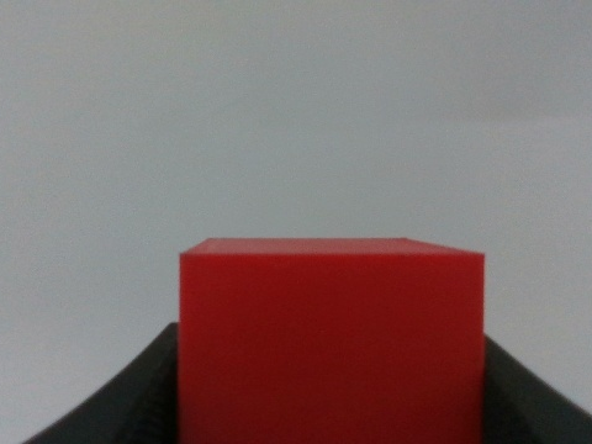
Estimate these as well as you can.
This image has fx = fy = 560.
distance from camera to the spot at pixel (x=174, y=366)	0.097 m
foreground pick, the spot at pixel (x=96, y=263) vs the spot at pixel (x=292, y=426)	The spot at pixel (x=292, y=426)
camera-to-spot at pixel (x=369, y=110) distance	0.248 m
